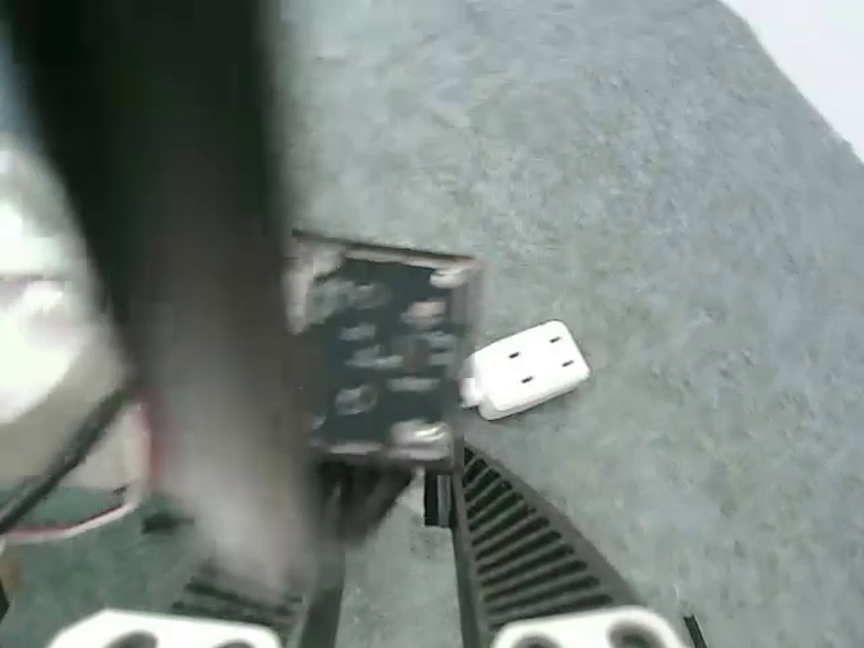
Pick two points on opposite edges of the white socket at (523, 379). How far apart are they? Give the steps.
True size ~ 3.3 cm
Edges: (506, 338), (534, 405)
Size in pixels = sqrt((534 - 506)**2 + (405 - 338)**2) = 73 px
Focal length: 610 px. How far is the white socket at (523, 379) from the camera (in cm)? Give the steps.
Depth = focal length * true size / size in pixels = 610 * 3.3 / 73 = 27.6 cm
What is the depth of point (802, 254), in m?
0.347
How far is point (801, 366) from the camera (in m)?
0.317
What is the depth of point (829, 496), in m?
0.293
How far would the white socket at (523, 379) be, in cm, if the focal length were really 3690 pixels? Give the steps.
Depth = focal length * true size / size in pixels = 3690 * 3.3 / 73 = 166.8 cm
